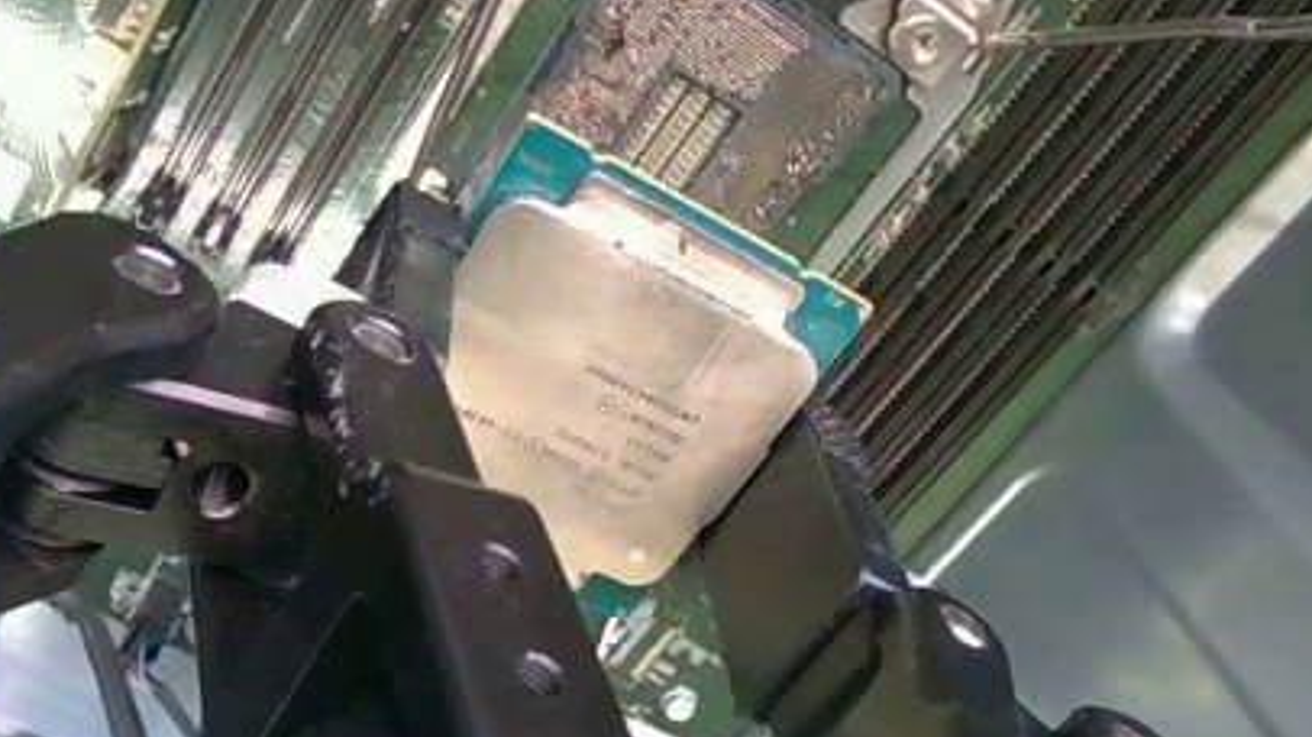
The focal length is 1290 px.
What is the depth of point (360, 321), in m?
0.116
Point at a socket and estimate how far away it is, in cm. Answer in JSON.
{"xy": [715, 56], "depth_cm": 20.8}
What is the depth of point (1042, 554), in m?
0.229
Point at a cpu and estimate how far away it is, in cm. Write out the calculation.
Pixel: (625, 399)
Edge pixels: (457, 285), (760, 460)
Size in pixels = sqrt((760 - 457)^2 + (460 - 285)^2) = 350 px
True size: about 4.2 cm
Depth = focal length * true size / size in pixels = 1290 * 4.2 / 350 = 15.5 cm
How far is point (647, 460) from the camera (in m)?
0.152
